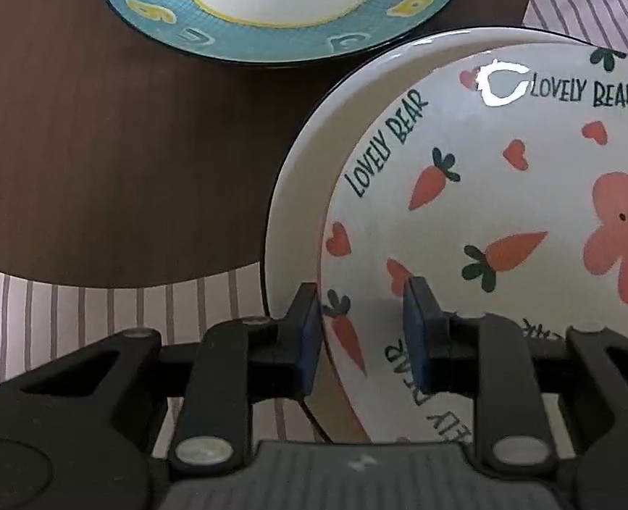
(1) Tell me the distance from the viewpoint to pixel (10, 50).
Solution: 9.8in
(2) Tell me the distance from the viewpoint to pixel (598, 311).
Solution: 6.8in
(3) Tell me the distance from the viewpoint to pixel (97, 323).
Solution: 7.9in
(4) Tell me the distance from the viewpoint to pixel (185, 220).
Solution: 8.5in
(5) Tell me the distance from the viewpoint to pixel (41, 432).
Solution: 2.6in
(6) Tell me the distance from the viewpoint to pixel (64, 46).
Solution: 9.8in
